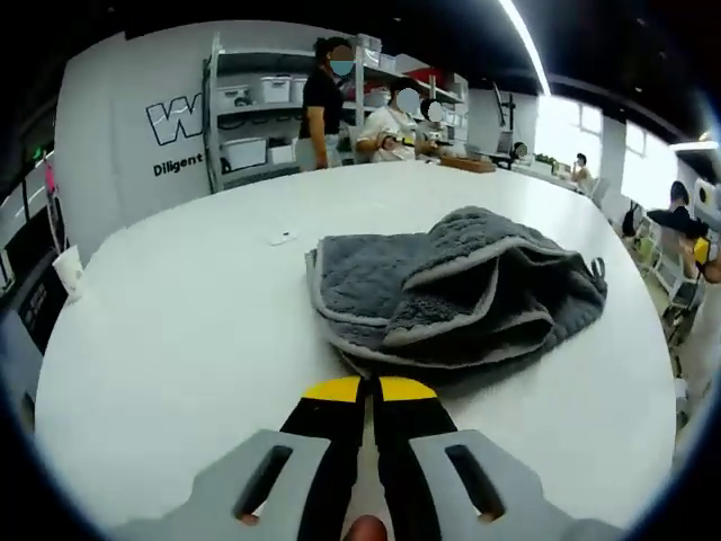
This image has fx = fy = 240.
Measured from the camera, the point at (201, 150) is 170.1 centimetres away.
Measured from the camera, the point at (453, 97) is 313.3 centimetres away.
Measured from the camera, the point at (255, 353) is 16.0 centimetres away.
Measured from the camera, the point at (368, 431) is 11.4 centimetres away.
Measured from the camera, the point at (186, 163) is 164.3 centimetres away.
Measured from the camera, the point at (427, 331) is 12.7 centimetres away.
